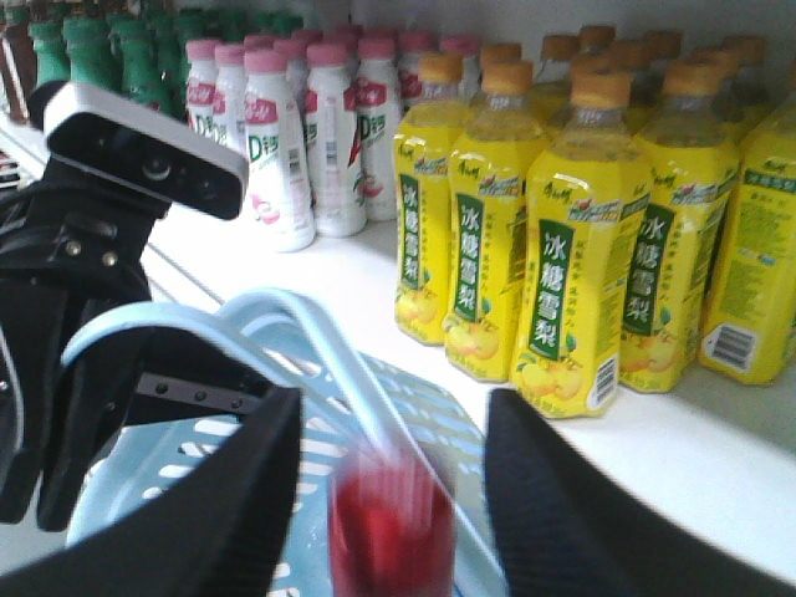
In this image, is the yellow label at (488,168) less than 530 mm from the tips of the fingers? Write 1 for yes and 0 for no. 1
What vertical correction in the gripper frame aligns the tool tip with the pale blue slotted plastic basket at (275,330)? 31 mm down
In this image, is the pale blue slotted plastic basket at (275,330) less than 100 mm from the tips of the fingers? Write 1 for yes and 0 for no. 0
